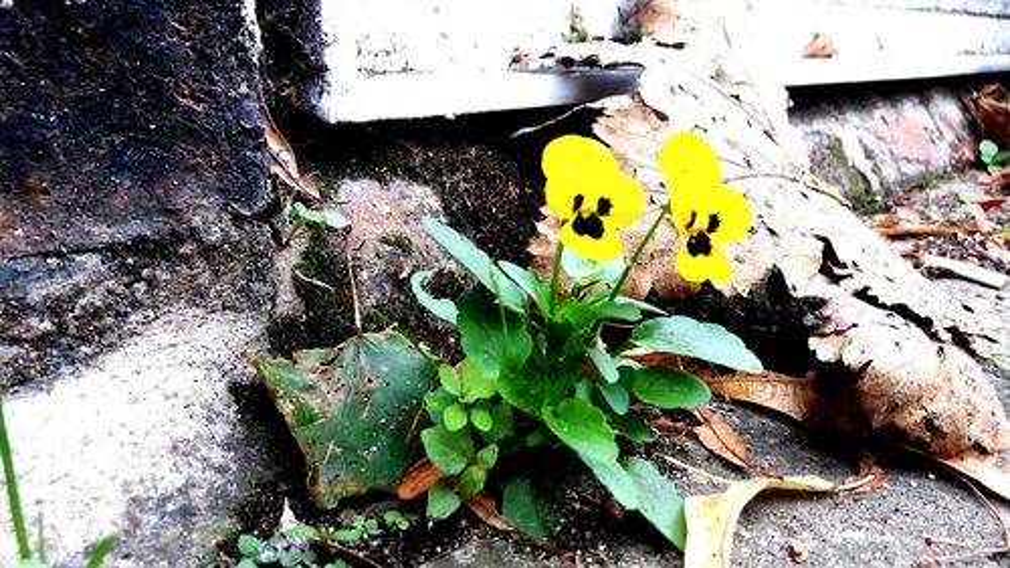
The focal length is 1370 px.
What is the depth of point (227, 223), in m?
0.416
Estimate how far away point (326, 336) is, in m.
0.427
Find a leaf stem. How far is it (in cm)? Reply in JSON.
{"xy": [639, 251], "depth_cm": 36.7}
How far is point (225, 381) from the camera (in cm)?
40.1
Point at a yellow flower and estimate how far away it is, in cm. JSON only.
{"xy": [701, 207], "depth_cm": 36.1}
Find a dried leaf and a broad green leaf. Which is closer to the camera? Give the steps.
Dried leaf: pixel (722, 437), depth ≈ 43.4 cm
Broad green leaf: pixel (354, 413), depth ≈ 39.0 cm
Depths: 39.0 < 43.4
Answer: broad green leaf
